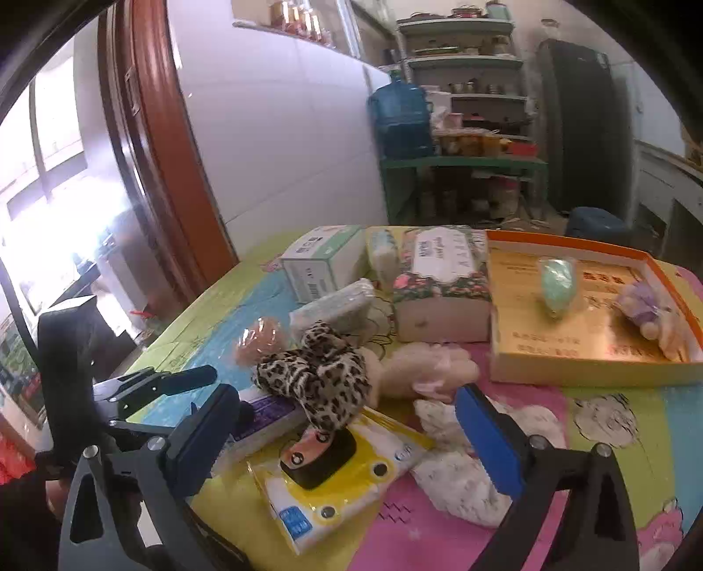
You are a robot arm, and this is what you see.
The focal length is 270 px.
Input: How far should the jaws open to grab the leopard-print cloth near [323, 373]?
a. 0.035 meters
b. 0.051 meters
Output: b
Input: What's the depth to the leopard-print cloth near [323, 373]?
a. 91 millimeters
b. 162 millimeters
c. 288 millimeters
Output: b
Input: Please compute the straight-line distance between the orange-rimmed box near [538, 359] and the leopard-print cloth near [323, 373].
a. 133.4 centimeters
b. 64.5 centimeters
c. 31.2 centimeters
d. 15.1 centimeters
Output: d
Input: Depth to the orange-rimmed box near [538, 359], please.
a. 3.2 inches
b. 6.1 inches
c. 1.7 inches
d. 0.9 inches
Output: b
